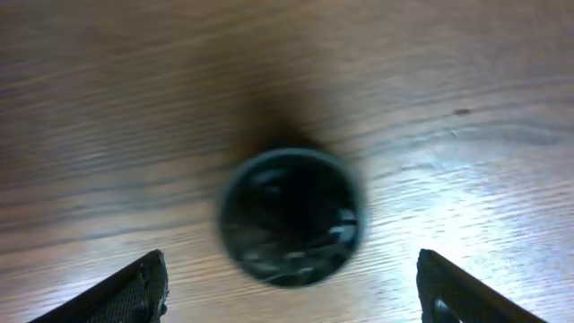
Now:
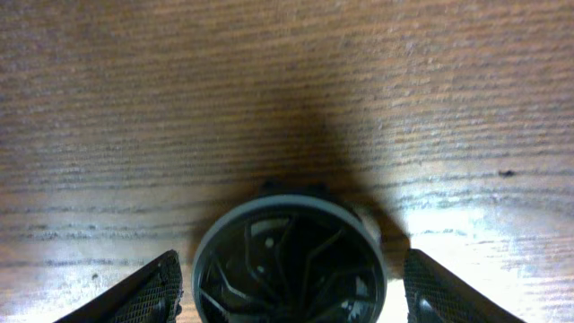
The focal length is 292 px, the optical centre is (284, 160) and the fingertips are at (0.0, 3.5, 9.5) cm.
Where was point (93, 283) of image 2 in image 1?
[130, 249]
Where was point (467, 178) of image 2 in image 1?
[429, 120]
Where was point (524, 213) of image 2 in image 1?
[478, 143]
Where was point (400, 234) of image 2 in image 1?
[379, 174]
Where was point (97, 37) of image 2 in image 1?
[102, 37]
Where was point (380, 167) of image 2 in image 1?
[357, 119]
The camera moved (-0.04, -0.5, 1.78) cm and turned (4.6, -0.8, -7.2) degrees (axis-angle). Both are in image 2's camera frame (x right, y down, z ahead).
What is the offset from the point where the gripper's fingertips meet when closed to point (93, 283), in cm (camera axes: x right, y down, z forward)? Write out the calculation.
In image 1: (130, 249)
Lens distortion: small
Corrected for the turn = (130, 249) rotated by (-4.6, 0.8, 7.2) degrees = (120, 254)
Disparity in y = 254 - 283 = -29 px
Pixels from centre = 254 - 160 = 94 px
Depth = (focal length * move down - pixels from centre * move ahead) / disparity = (292 * (-0.5) - 94 * 1.78) / (-29) = (-146 - 167.32) / (-29) = -313.32 / (-29) = 10.8 cm
Right of the camera = (x - centre x) * depth / focal length = (93 - 284) * 10.8 / 292 = -7.1 cm
Down from the camera = (y - centre y) * depth / focal length = (283 - 160) * 10.8 / 292 = 4.5 cm
Offset = (right, down, depth) - fingertips = (-7.1, 4.5, 10.8) - (0.0, 3.5, 9.5) = (-7.1, 1.0, 1.3) cm
Between the fingers? no
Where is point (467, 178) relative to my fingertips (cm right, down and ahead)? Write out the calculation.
In image 1: (429, 120)
Lens distortion: small
Corrected for the turn = (429, 120) rotated by (-4.6, 0.8, 7.2) degrees = (436, 162)
Disparity in x = 436 - 467 = -31 px
Pixels from centre = 436 - 284 = 152 px
Depth = (focal length * move right - pixels from centre * move ahead) / disparity = (292 * (-0.04) - 152 * 1.78) / (-31) = (-11.68 - 270.56) / (-31) = -282.24 / (-31) = 9.1 cm
Right of the camera = (x - centre x) * depth / focal length = (467 - 284) * 9.1 / 292 = 5.7 cm
Down from the camera = (y - centre y) * depth / focal length = (178 - 160) * 9.1 / 292 = 0.6 cm
Offset = (right, down, depth) - fingertips = (5.7, 0.6, 9.1) - (0.0, 3.5, 9.5) = (5.7, -2.9, -0.4) cm
Between the fingers? no
